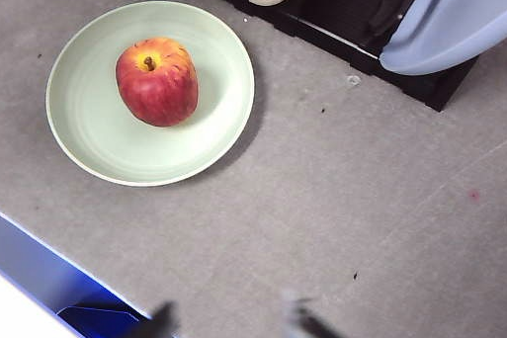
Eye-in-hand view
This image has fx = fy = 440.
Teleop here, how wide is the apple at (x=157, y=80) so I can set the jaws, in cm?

6.7 cm

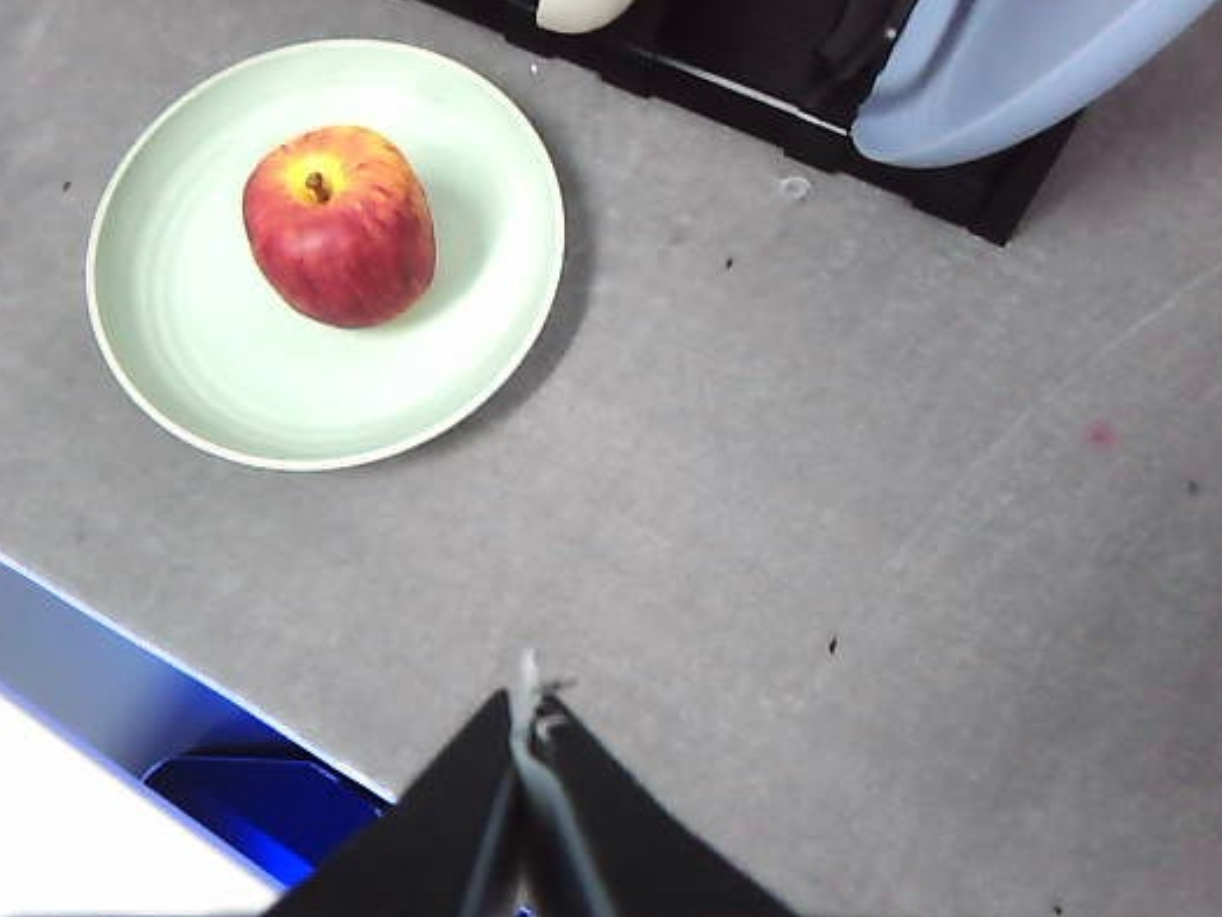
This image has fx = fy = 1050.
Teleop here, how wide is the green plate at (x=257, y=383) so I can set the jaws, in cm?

19.6 cm

